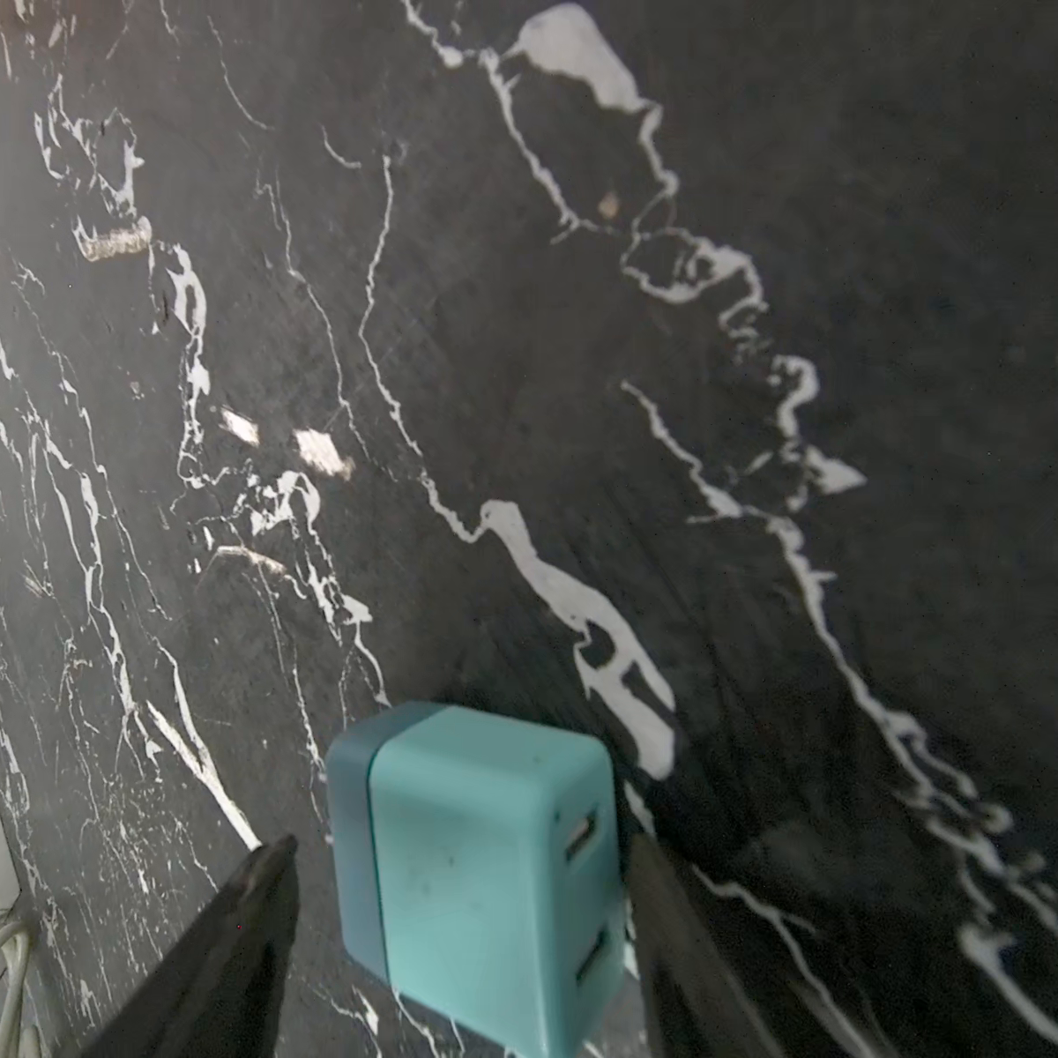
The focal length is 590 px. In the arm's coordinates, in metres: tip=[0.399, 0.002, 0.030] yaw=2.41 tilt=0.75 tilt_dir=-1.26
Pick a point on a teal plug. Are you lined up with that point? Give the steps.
Teal plug: at (475, 835)
Where the gripper would land if lowered vertically: (469, 874)
Gap right in the image ~ 0.004 m
Gap up in the image ~ 0.010 m
Image right, in the arm's axes = (cos(yaw), sin(yaw)) = (cos(2.41), sin(2.41)) = (-0.744, 0.668)
Image up, in the arm's axes = (-sin(yaw), cos(yaw)) = (-0.668, -0.744)
Move = gap right * image right + gap up * image up = 0.004 * (-0.744, 0.668) + 0.010 * (-0.668, -0.744) = (-0.010, -0.005) m
Goal = tip + move = (0.399, 0.002) + (-0.010, -0.005) = (0.389, -0.003) m
Length of the move = sqrt((-0.010)**2 + (-0.005)**2) = 0.011 m
Lined up (within 0.02 m)? 0.011 < 0.02, so yes
